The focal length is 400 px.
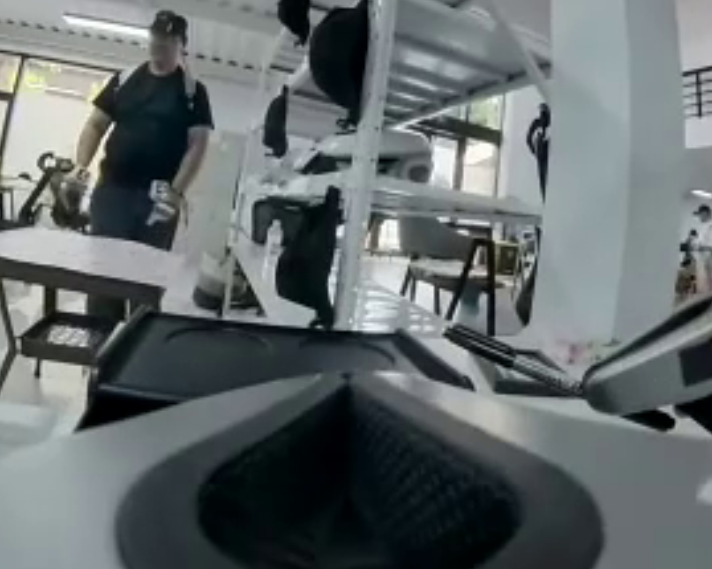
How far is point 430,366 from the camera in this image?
33.2 cm

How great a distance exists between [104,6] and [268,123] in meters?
3.977

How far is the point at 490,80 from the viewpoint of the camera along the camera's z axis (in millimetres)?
1173

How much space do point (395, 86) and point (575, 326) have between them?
1060 mm

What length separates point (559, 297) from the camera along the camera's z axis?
0.818 m

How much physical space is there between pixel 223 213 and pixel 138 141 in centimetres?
320.9

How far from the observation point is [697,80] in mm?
4981

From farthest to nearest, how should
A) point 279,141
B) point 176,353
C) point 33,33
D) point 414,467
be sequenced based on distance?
point 33,33
point 279,141
point 176,353
point 414,467

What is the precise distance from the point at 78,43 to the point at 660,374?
614.2cm

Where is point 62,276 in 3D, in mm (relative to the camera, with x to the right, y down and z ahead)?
(-888, 16, 1067)

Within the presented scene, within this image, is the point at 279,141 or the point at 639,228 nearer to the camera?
the point at 639,228

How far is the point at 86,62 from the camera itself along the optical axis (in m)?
4.037

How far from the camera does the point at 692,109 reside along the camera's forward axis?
519.0 centimetres

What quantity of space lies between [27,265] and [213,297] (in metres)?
2.275

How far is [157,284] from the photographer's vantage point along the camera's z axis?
1.176 m

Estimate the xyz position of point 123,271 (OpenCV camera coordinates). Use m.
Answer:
(-0.764, -0.016, 1.217)

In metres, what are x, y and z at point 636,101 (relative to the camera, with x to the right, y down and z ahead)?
(0.569, -0.334, 0.643)

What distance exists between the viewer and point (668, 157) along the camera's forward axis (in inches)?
27.80

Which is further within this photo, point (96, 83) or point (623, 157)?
point (96, 83)

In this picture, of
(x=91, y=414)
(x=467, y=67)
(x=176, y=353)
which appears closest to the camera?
(x=91, y=414)

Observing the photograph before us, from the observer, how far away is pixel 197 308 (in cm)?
342.4

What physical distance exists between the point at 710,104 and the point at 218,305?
7.839 m

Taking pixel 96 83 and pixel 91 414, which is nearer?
pixel 91 414
